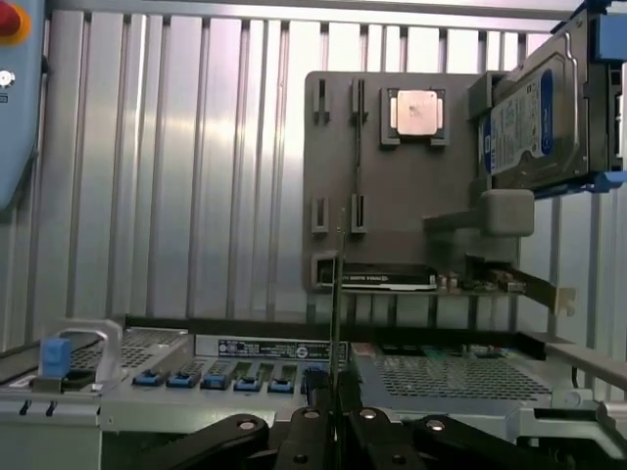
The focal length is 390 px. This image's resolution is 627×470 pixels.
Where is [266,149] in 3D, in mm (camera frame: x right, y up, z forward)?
(-45, 89, 380)

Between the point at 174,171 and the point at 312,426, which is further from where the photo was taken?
the point at 174,171

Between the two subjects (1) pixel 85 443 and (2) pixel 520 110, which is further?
(2) pixel 520 110

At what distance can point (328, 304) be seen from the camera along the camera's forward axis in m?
0.376

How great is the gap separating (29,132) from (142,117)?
100 mm

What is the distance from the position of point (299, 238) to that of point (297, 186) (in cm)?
5.1

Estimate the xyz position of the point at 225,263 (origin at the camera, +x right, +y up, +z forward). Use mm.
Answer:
(-84, -24, 376)

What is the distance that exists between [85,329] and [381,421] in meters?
0.213

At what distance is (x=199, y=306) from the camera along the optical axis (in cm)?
37.3

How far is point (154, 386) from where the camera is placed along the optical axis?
0.759ft

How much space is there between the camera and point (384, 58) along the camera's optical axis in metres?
0.385

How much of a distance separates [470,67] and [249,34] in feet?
0.736

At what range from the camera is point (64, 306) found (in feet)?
1.216

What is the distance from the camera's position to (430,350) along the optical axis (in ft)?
1.132

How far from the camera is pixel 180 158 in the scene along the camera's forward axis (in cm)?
37.9

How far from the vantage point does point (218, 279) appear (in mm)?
375

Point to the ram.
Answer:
[338, 295]

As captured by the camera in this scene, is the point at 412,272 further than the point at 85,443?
Yes
